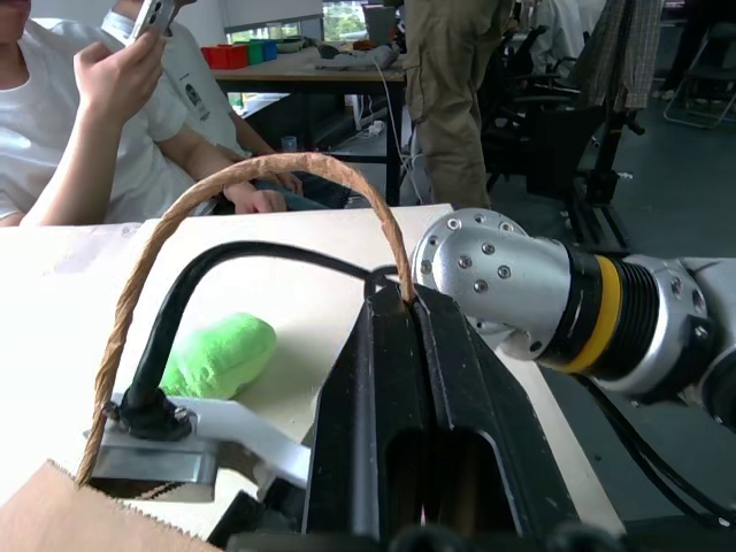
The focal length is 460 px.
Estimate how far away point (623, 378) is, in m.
0.203
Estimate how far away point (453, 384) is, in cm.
6.3
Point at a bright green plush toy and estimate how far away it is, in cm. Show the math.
Pixel: (225, 355)
Edge pixels: (203, 329), (234, 395)
Size in pixels = √((234 − 203)² + (395 − 329)²) = 73 px
True size ≈ 4.4 cm
Distance = focal length × true size ÷ size in pixels = 460 × 4.4 ÷ 73 = 27.7 cm
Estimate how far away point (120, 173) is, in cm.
71.6
